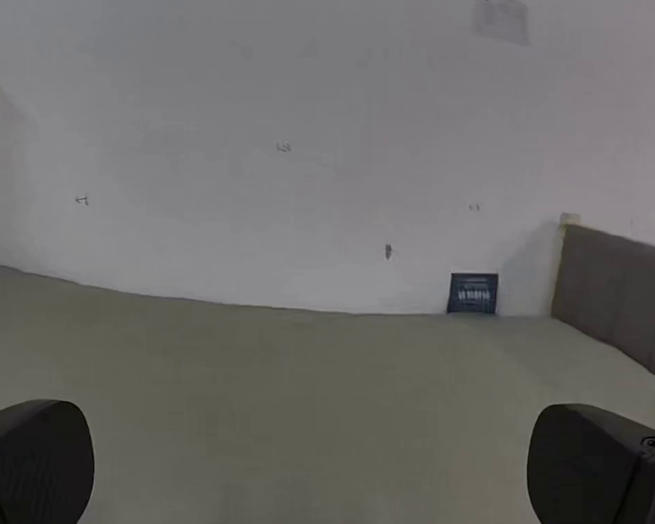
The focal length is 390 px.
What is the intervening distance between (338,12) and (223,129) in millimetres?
489

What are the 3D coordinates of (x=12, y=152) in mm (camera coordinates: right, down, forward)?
(-1062, -334, 997)

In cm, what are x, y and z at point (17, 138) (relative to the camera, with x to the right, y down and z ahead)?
(-103.5, -37.8, 98.8)

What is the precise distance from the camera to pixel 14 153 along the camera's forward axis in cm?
99.9

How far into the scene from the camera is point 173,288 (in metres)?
1.149

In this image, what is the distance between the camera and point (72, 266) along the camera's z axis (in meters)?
1.107

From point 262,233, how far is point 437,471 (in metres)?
0.811

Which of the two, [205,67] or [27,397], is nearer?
[27,397]

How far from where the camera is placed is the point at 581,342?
0.920 meters

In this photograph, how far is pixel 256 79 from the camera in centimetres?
102.1

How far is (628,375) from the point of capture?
0.696 meters

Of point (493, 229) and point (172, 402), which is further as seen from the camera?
point (493, 229)

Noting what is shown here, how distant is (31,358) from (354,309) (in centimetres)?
89.4

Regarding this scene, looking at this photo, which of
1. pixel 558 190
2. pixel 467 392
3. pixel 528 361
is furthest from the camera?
pixel 558 190

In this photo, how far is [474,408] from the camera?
676mm

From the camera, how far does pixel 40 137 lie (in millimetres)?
997

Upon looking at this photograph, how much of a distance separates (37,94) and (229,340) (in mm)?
1009

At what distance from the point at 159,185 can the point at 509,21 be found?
1235 mm

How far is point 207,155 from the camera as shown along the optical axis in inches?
41.88

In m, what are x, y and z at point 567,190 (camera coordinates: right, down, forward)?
(0.837, -0.225, 1.183)

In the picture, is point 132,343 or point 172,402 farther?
point 132,343

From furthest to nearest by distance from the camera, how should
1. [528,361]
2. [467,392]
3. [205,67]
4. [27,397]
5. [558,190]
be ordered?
[558,190], [205,67], [528,361], [467,392], [27,397]

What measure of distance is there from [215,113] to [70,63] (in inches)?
20.93
